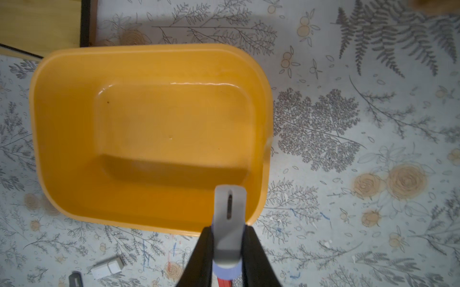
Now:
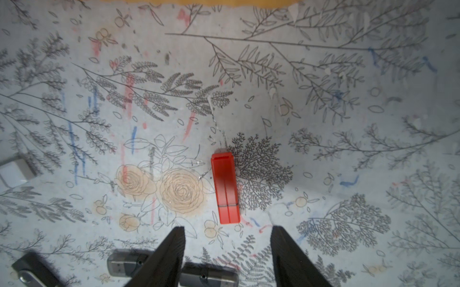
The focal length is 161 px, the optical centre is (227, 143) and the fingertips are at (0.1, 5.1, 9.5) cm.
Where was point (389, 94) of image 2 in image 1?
[306, 229]
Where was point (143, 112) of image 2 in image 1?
[179, 236]
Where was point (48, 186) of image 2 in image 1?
[129, 271]
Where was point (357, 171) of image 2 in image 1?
[298, 269]
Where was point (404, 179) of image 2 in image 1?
[328, 276]
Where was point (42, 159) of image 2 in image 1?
[128, 257]
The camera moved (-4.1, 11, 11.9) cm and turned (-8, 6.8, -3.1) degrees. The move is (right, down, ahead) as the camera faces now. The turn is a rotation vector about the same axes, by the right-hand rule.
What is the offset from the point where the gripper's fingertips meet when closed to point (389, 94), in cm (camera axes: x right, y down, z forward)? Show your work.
Match in image 1: (306, 229)
Lens distortion: small
Without the rotation = (306, 229) rotated by (8, -6.8, 3.1) degrees = (276, 202)
Shift in x = 276 − 389 = -113 px
Pixels from centre = 276 − 227 = 49 px
Depth = (focal length × move right − pixels from centre × move ahead) / shift = (161 × (-4.1) − 49 × 11.9) / (-113) = (-660.1 − 583.1) / (-113) = -1243.2 / (-113) = 11.0 cm
Right of the camera ≈ 11.1 cm
Down from the camera ≈ -3.1 cm
From the fingertips = (right, down, depth) − fingertips = (11.1, -3.1, 11.0) − (0.1, 5.1, 9.5) = (11.0, -8.2, 1.5) cm
If I closed now, would that point be between the fingertips? no
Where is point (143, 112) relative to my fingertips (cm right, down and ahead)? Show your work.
Match in image 1: (179, 236)
Lens distortion: small, but non-square pixels can throw off triangulation
Estimated depth ≈ 12.1 cm
Right of the camera = (x − centre x) × depth / focal length = (143 − 227) × 12.1 / 161 = -6.3 cm
Down from the camera = (y − centre y) × depth / focal length = (112 − 143) × 12.1 / 161 = -2.3 cm
From the fingertips = (right, down, depth) − fingertips = (-6.3, -2.3, 12.1) − (0.1, 5.1, 9.5) = (-6.4, -7.4, 2.6) cm
If I closed now, would that point be between the fingertips? no
